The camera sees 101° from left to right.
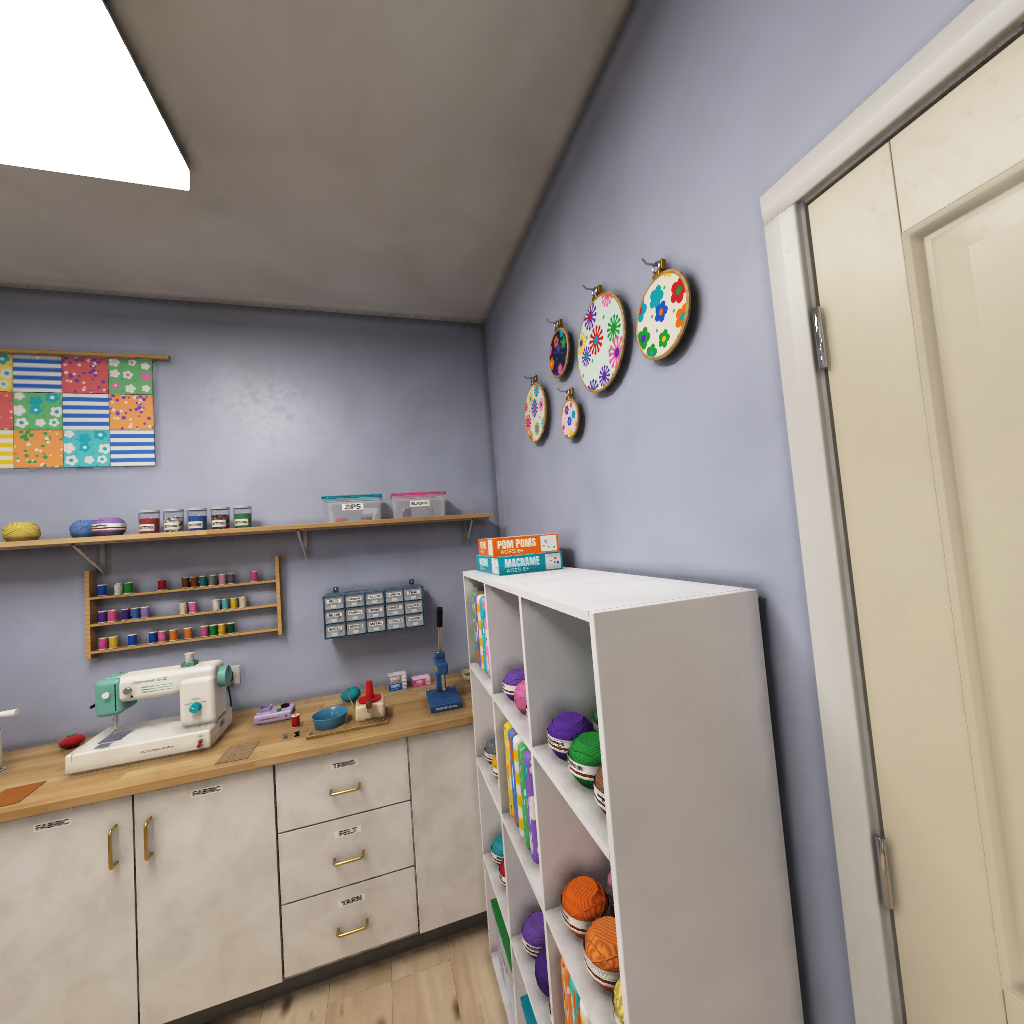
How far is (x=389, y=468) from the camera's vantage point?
2.174 meters

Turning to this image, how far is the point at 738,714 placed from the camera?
69.0 cm

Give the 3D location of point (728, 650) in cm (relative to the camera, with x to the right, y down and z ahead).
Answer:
(35.6, 22.8, 69.4)

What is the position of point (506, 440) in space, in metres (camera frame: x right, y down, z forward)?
(-0.027, -0.358, 2.109)

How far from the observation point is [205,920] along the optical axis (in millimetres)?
1372

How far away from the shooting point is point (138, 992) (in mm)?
1313

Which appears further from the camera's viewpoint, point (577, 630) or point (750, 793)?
point (577, 630)

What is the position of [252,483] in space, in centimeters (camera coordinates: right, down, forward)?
(-122.1, -13.4, 198.5)

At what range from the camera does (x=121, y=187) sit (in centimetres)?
134.7

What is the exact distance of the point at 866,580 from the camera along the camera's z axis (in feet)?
1.883

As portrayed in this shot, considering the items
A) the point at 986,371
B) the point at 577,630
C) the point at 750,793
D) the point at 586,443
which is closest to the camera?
the point at 986,371

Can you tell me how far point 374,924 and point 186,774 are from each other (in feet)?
2.810

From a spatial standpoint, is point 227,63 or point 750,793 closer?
point 750,793

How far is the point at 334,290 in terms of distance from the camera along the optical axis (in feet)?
6.464

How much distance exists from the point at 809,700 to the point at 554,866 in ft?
2.216

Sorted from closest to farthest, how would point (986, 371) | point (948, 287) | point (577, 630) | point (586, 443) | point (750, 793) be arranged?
point (986, 371), point (948, 287), point (750, 793), point (577, 630), point (586, 443)

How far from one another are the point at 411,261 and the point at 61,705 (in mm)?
2338

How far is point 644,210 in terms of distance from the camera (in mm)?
976

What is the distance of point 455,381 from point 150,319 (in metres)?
1.398

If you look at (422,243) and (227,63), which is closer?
(227,63)

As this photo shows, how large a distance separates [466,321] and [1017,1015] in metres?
2.603

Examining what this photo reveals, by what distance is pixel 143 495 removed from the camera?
1.857 metres

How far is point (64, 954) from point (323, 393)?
2134mm
